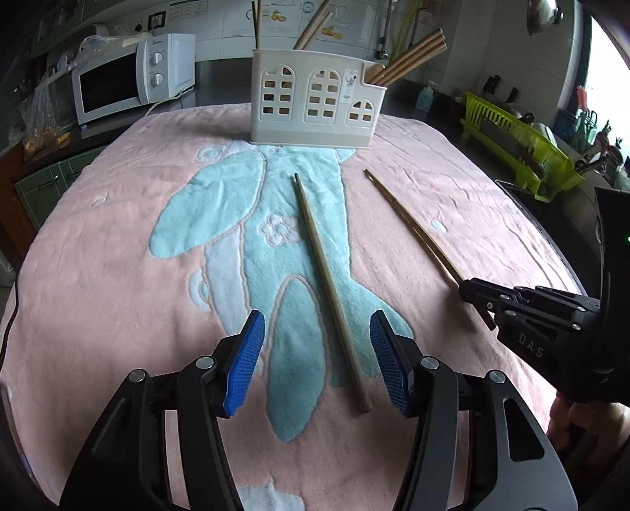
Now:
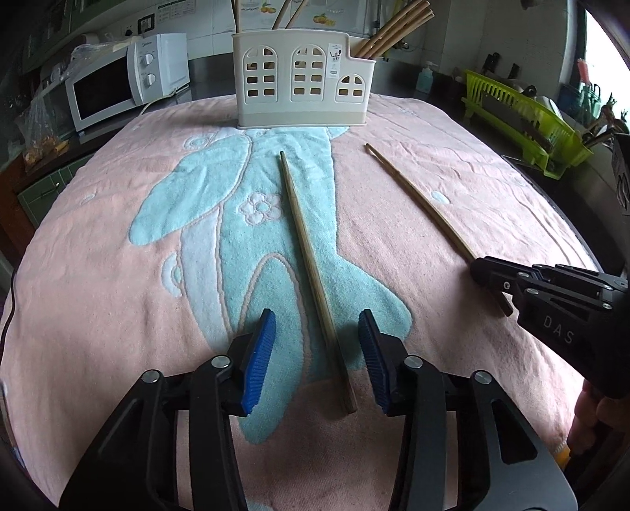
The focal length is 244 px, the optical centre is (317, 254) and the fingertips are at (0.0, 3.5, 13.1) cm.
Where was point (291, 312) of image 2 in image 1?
[314, 329]
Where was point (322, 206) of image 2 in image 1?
[336, 231]
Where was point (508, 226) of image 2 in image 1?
[497, 253]
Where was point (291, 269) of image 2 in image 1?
[312, 290]
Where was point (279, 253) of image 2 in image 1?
[300, 275]
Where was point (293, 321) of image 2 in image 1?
[315, 336]
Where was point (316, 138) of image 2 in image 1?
[327, 161]
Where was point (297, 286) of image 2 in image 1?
[318, 306]
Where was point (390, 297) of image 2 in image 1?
[396, 317]
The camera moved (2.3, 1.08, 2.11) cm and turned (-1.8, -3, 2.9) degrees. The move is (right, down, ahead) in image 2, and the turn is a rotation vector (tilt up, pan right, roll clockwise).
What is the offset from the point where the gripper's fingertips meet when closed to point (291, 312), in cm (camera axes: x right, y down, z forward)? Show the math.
Same point in image 1: (314, 329)
Lens distortion: small
Without the rotation = (314, 329) rotated by (1.8, 3, -2.9) degrees = (330, 321)
Parallax in x = 330 - 291 = 39 px
Pixels from centre = 330 - 317 = 13 px
Depth = (focal length × move right - pixels from centre × move ahead) / parallax = (244 × 2.3 - 13 × 2.11) / 39 = (561.2 - 27.43) / 39 = 533.77 / 39 = 13.7 cm
Right of the camera = (x - centre x) × depth / focal length = (291 - 317) × 13.7 / 244 = -1.5 cm
Down from the camera = (y - centre y) × depth / focal length = (312 - 254) × 13.7 / 244 = 3.3 cm
Offset = (right, down, depth) - fingertips = (-1.5, 3.3, 13.7) - (0.0, 3.5, 13.1) = (-1.5, -0.2, 0.6) cm
If I closed now, would that point be between the fingertips? maybe
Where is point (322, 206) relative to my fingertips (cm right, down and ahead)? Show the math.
Same point in image 1: (336, 231)
Lens distortion: small
Without the rotation = (336, 231) rotated by (1.8, 3, -2.9) degrees = (348, 222)
Parallax in x = 348 - 322 = 26 px
Pixels from centre = 348 - 317 = 31 px
Depth = (focal length × move right - pixels from centre × move ahead) / parallax = (244 × 2.3 - 31 × 2.11) / 26 = (561.2 - 65.41) / 26 = 495.79 / 26 = 19.1 cm
Right of the camera = (x - centre x) × depth / focal length = (322 - 317) × 19.1 / 244 = 0.4 cm
Down from the camera = (y - centre y) × depth / focal length = (206 - 254) × 19.1 / 244 = -3.8 cm
Offset = (right, down, depth) - fingertips = (0.4, -3.8, 19.1) - (0.0, 3.5, 13.1) = (0.4, -7.3, 6.0) cm
If I closed now, would that point be between the fingertips? no
